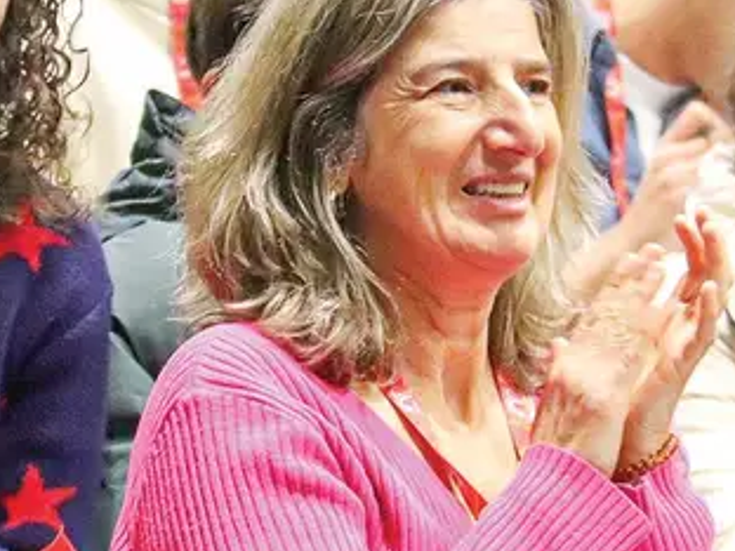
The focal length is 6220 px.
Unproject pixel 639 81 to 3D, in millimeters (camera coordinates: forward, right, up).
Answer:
(8151, 357, 255)

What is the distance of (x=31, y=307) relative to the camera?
213 inches

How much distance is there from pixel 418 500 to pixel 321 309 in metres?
0.16

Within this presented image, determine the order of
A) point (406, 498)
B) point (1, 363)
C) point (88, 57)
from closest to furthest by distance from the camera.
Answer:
point (406, 498) < point (1, 363) < point (88, 57)

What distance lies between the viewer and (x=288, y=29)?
456 centimetres

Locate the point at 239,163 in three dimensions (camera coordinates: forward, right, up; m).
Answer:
(4.54, -0.09, 0.08)

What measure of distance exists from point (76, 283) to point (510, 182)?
42.2 inches

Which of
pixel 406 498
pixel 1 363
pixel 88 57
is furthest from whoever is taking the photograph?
pixel 88 57

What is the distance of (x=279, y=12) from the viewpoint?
15.0 ft

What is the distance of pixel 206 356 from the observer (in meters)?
4.27

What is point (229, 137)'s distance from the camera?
457 centimetres

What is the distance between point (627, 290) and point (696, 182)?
2.24 m

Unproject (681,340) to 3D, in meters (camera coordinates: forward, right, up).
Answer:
(4.26, 0.22, -0.04)

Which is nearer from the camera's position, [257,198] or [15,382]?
[257,198]

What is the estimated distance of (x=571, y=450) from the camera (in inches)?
166

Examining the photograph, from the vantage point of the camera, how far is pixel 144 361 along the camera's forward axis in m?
6.00

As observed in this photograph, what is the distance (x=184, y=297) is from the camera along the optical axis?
15.1 feet

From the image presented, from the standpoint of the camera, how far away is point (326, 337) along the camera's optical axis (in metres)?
4.36

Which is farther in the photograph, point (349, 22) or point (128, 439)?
point (128, 439)

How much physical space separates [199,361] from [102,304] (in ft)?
4.21

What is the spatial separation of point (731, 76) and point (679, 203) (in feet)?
1.55

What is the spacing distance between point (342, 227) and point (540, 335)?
0.90 feet

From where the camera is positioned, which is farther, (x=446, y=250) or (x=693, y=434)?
(x=693, y=434)
